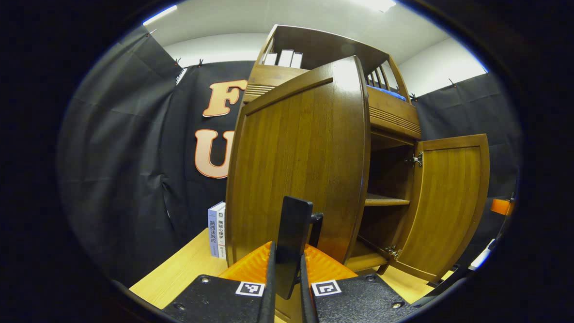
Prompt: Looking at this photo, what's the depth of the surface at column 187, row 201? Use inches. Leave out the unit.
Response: 34.2

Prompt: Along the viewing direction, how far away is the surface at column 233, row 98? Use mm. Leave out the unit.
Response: 860

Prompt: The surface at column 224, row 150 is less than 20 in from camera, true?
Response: No

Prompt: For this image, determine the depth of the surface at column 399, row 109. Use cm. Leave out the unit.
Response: 37.5

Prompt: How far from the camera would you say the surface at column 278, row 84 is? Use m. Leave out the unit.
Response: 0.343

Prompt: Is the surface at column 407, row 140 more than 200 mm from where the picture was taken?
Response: Yes

